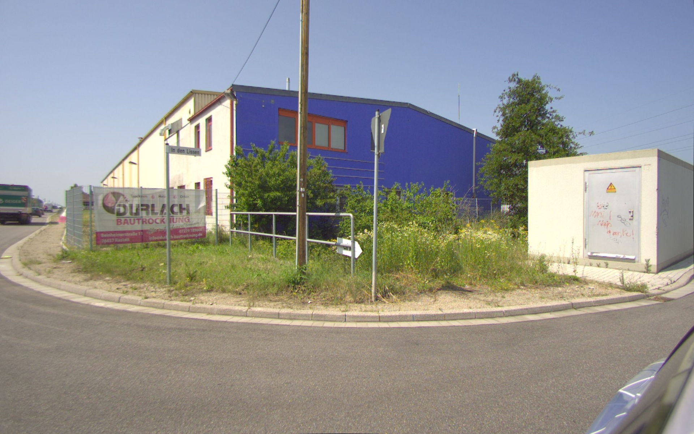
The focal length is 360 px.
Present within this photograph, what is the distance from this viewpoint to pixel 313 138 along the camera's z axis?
59.1 ft

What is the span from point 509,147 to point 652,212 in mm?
14781

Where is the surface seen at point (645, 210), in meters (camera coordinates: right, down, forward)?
(7.35, -0.05, 8.70)

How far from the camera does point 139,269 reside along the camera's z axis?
804 centimetres

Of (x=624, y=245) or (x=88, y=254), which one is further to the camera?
(x=88, y=254)

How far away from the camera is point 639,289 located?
23.0ft

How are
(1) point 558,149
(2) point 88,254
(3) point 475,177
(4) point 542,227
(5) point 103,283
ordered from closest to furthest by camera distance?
(5) point 103,283, (2) point 88,254, (4) point 542,227, (1) point 558,149, (3) point 475,177

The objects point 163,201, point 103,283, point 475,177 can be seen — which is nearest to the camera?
point 103,283

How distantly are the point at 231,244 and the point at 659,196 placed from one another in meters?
11.9

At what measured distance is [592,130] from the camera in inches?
829

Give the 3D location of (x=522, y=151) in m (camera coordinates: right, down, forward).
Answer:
(10.83, -3.55, 21.62)

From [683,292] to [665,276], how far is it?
125 cm

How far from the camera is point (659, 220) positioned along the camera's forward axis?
8517mm

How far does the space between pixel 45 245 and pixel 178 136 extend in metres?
11.0

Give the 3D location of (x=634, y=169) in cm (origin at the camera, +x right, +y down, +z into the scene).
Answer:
(719, -103, 884)

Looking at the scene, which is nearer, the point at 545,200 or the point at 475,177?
the point at 545,200

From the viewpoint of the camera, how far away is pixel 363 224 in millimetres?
13404

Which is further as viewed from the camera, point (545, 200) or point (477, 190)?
point (477, 190)

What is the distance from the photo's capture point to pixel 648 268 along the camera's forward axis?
28.3ft

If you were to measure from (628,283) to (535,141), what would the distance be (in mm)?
16328

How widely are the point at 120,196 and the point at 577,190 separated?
1366 centimetres

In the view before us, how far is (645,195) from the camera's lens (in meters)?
8.69

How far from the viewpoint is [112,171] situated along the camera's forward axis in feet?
208
